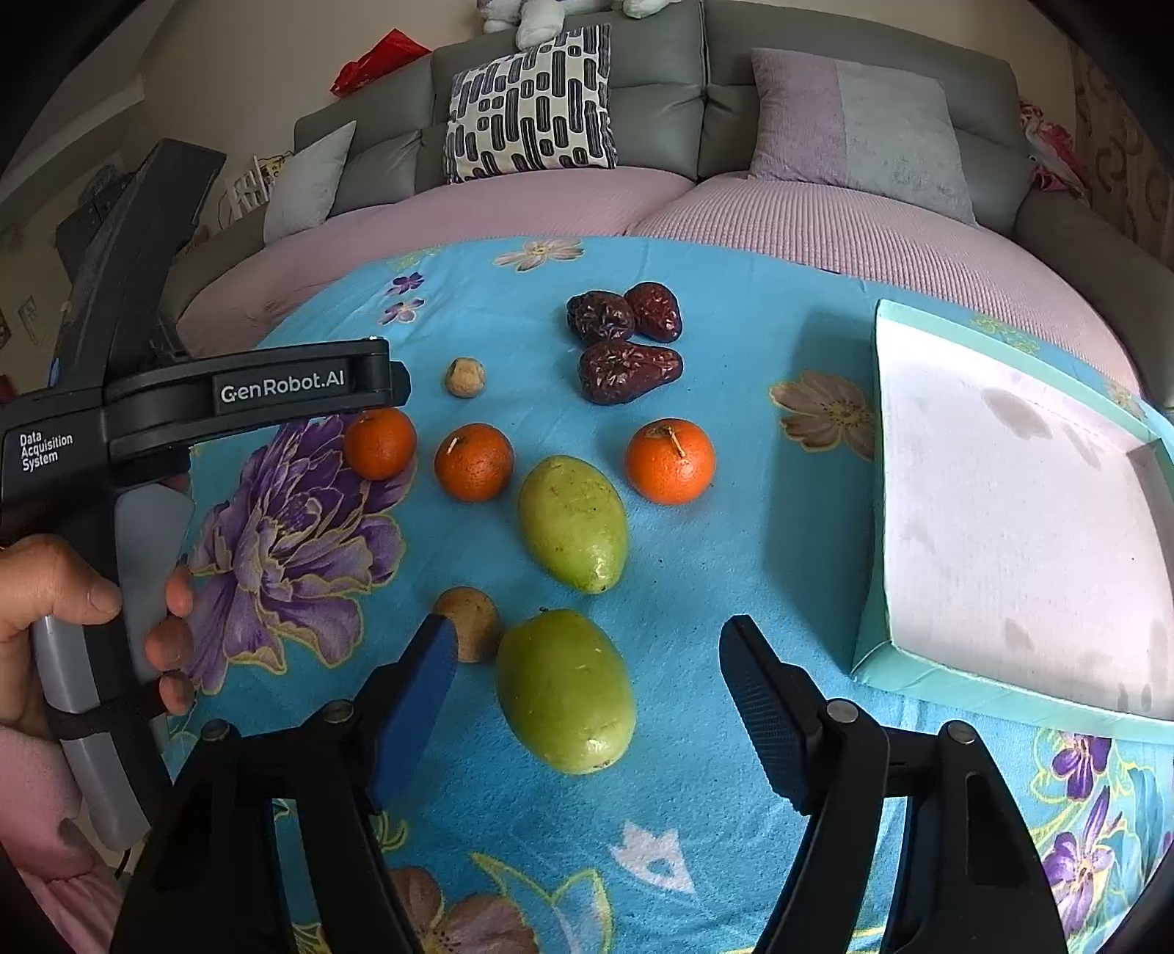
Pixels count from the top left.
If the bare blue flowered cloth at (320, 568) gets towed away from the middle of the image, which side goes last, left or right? right
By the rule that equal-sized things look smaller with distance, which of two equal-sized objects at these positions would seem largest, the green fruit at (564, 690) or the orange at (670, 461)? the green fruit
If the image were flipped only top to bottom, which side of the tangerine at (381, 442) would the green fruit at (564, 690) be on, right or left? right
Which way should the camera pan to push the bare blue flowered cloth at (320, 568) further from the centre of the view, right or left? right
